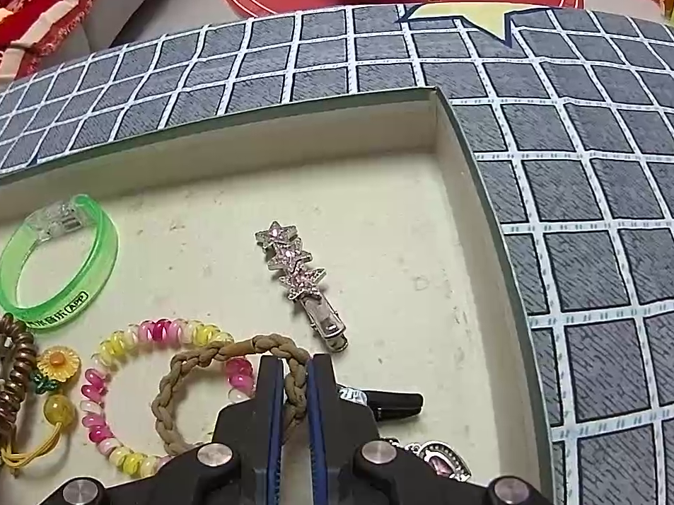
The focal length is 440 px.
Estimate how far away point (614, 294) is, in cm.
13.9
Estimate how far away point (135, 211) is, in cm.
21.4
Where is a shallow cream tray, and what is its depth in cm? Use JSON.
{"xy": [472, 216], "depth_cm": 15.0}
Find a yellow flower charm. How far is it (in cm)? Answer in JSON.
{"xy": [59, 368], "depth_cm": 16.3}
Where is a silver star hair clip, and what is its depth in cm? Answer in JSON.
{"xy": [299, 280], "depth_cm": 16.4}
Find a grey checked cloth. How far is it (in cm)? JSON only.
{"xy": [656, 273], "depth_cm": 13.8}
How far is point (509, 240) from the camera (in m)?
0.164
